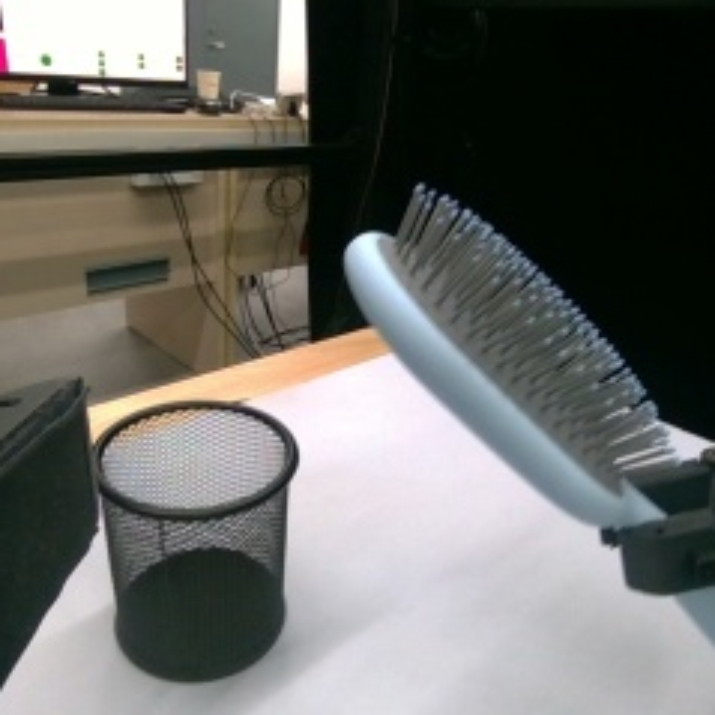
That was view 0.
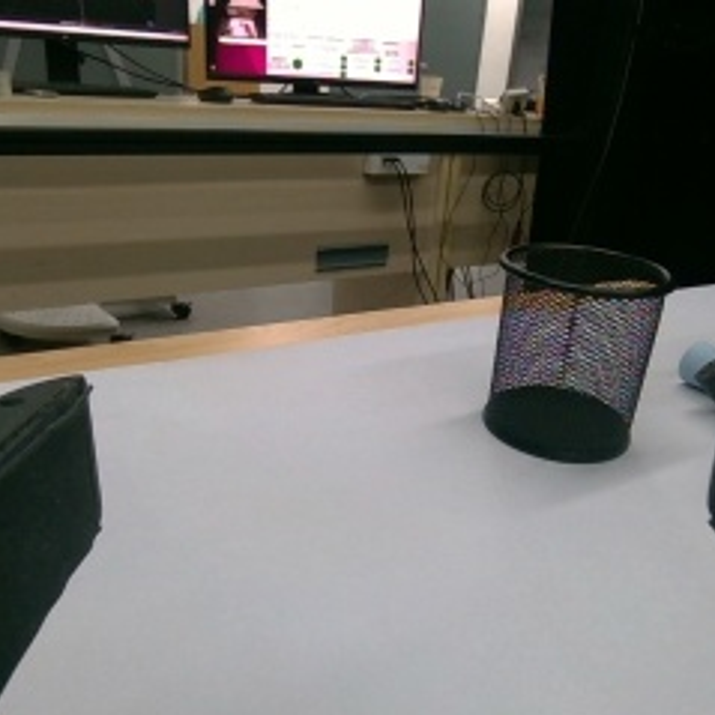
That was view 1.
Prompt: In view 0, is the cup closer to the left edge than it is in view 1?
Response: yes

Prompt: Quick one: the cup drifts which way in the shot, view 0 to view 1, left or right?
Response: right

